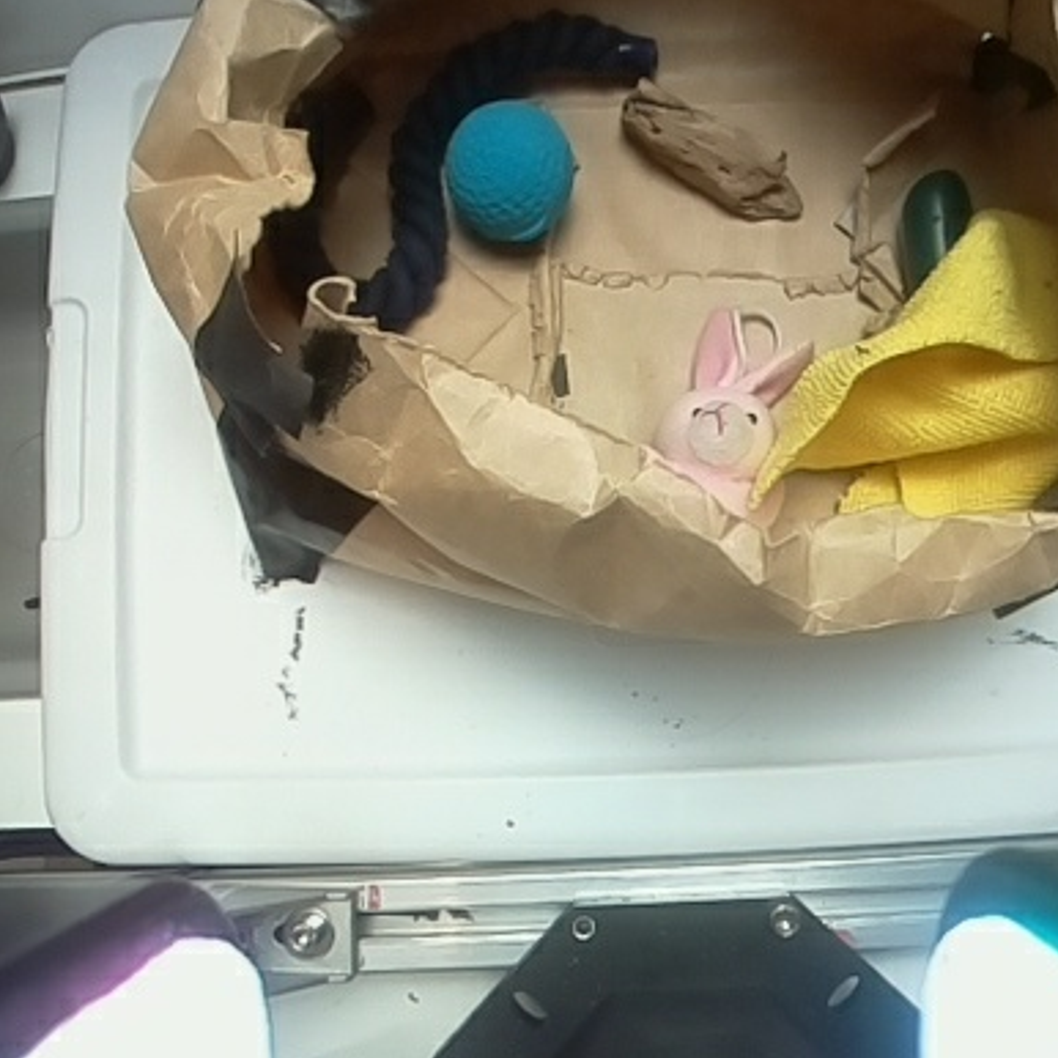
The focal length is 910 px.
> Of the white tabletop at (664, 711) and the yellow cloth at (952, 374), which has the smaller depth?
The yellow cloth, it seems.
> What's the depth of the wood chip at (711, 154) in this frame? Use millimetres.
It's about 292 millimetres away.
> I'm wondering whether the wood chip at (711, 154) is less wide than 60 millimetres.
yes
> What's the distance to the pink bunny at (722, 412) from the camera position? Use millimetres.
It's 264 millimetres away.
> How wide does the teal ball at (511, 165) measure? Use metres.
I'd say 0.041 metres.
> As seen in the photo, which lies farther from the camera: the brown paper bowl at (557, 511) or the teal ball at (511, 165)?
The teal ball, it's more distant.
